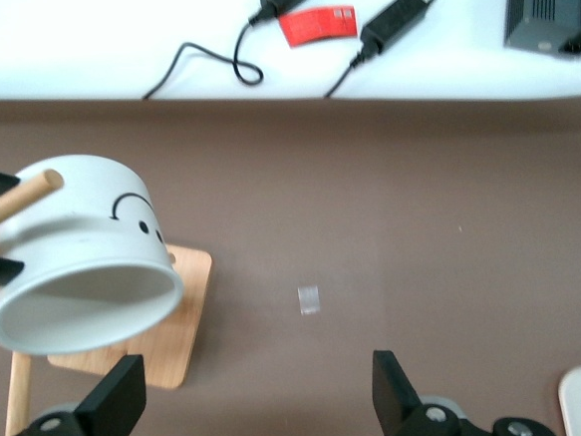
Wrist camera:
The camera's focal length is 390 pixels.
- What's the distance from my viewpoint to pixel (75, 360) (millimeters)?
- Approx. 438mm.
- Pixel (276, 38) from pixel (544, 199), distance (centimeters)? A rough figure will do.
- Approx. 44cm.
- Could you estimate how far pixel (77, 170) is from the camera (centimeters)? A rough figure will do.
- Approx. 21cm.
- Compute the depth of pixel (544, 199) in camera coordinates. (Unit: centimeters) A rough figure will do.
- Approx. 51cm.
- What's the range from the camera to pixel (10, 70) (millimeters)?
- Approx. 565mm.
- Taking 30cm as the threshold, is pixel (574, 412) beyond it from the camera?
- Yes.
